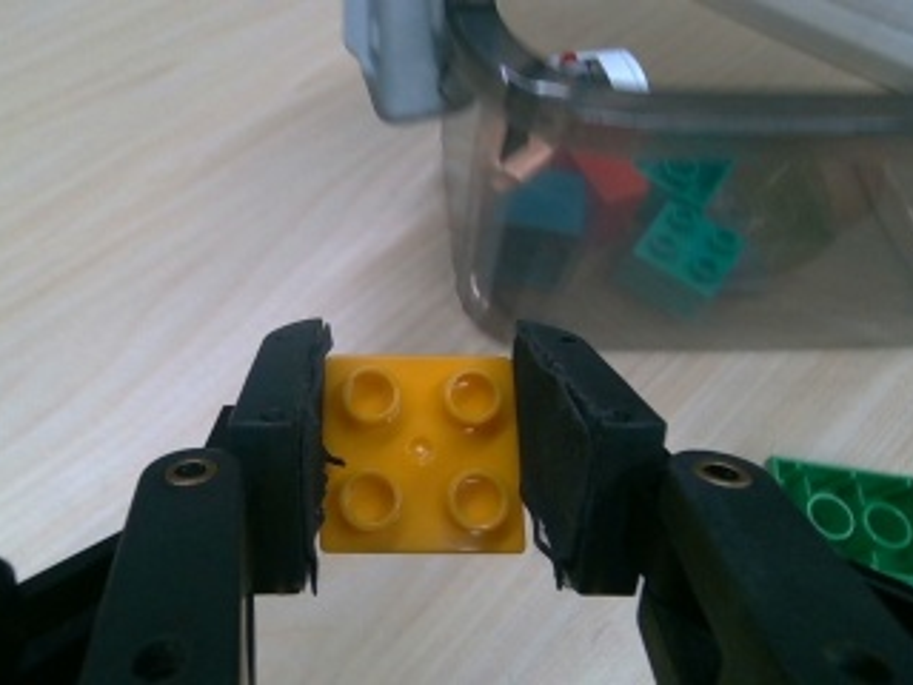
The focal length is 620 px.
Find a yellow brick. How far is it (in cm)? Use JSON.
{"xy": [415, 409], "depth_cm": 10.0}
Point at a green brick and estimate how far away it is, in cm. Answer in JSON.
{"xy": [874, 512], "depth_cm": 18.5}
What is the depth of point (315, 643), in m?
0.188
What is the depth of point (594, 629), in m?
0.189
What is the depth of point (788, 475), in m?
0.188
